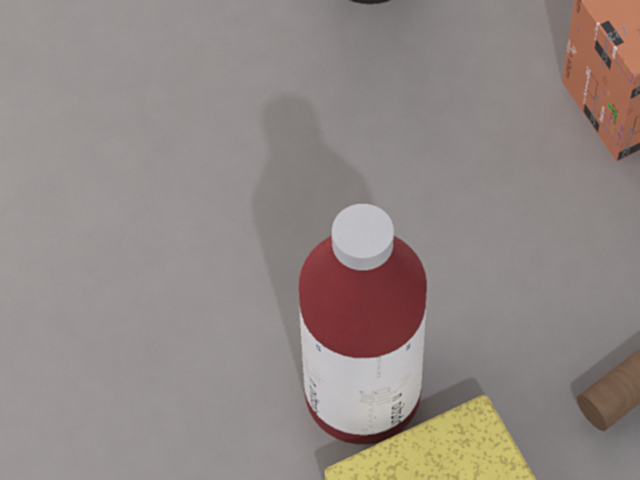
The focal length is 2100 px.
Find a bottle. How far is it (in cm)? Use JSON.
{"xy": [362, 328], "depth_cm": 105.7}
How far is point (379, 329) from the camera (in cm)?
105.8
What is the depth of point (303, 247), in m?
1.239
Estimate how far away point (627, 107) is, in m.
1.208
